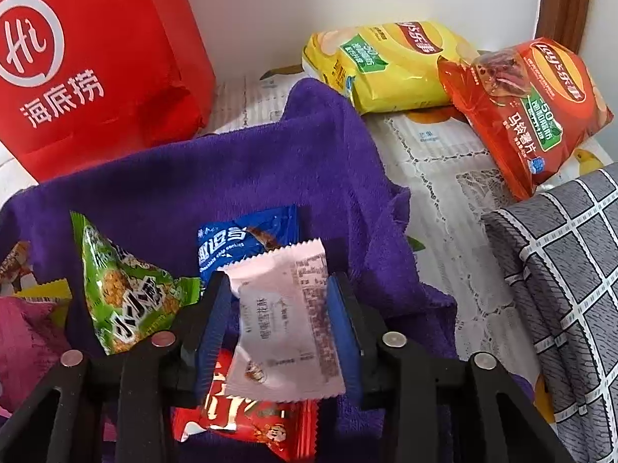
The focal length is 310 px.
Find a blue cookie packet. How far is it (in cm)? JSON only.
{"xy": [242, 241], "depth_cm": 16.6}
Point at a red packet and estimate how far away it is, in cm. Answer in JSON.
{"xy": [268, 423], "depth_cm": 9.8}
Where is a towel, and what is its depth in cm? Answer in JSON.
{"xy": [222, 181], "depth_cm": 21.0}
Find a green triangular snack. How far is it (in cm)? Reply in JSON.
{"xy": [126, 292], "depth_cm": 13.3}
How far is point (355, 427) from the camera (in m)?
0.106
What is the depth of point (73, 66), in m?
0.183
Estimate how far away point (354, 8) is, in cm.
28.5
